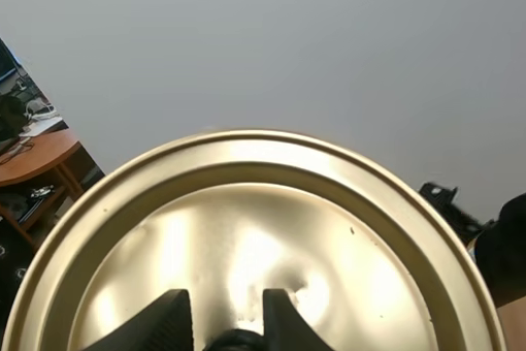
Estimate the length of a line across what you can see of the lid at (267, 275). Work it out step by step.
Physical span ≈ 15.4 cm
Opposite edges: (44, 243), (493, 308)
Span in the image = sqrt((493 - 44)^2 + (308 - 243)^2) = 454 px
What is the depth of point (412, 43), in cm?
39.6
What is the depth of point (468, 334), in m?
0.124
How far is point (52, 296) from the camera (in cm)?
14.2
